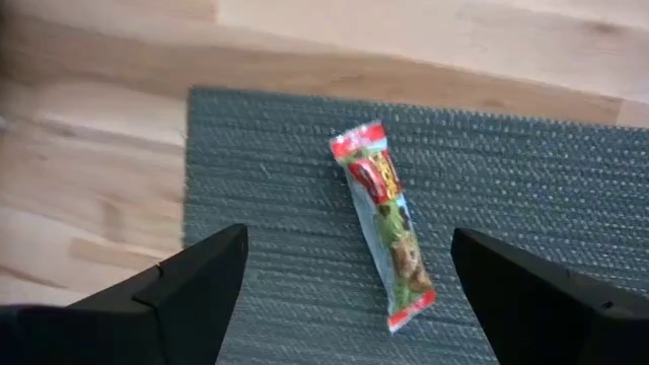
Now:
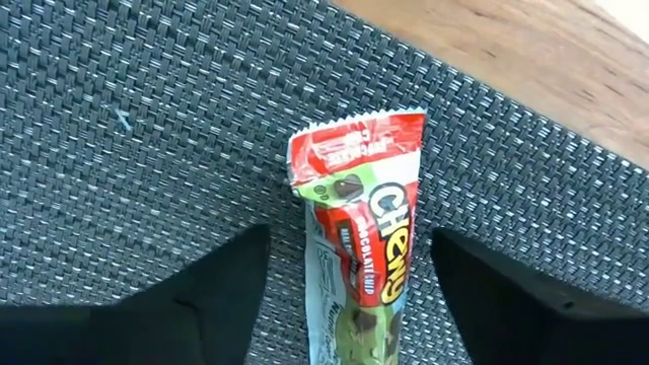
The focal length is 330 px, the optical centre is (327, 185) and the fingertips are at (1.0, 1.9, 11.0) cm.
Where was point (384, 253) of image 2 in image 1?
[382, 177]
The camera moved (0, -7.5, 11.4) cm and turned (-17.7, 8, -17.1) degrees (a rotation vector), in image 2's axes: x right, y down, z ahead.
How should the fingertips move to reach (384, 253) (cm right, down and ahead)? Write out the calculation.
Same point in image 1: (382, 177)
Lens distortion: small
Without the rotation = (382, 177) rotated by (17.7, -8, 17.1) degrees = (353, 84)
Parallax in y = 84 - 253 = -169 px
Pixels from centre = 84 - 185 = -101 px
Depth = (focal length * move down - pixels from centre * move ahead) / parallax = (330 * (-7.5) - (-101) * 11.4) / (-169) = (-2475 - (-1151.4)) / (-169) = -1323.6 / (-169) = 7.8 cm
Right of the camera = (x - centre x) * depth / focal length = (384 - 327) * 7.8 / 330 = 1.3 cm
Down from the camera = (y - centre y) * depth / focal length = (253 - 185) * 7.8 / 330 = 1.6 cm
From the fingertips = (right, down, depth) - fingertips = (1.3, 1.6, 7.8) - (1.0, 1.9, 11.0) = (0.3, -0.3, -3.2) cm
Would the fingertips close on that exact spot? maybe
